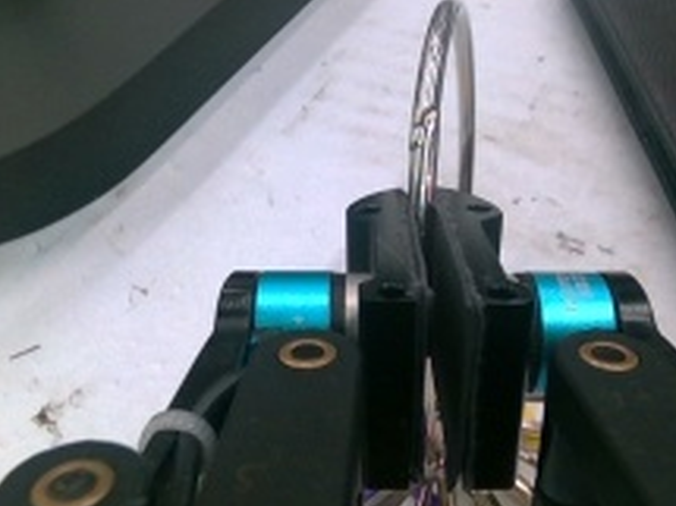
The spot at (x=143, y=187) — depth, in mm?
Approximately 220 mm.
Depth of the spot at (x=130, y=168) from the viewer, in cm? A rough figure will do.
The spot at (x=130, y=168) sits about 22 cm away.
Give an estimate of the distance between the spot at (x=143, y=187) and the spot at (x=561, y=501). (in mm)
Straight line: 175 mm.
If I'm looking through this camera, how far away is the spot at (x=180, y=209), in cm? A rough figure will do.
Looks like 21 cm.
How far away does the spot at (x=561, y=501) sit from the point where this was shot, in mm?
It's about 76 mm away.
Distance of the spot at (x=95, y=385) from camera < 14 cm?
No.
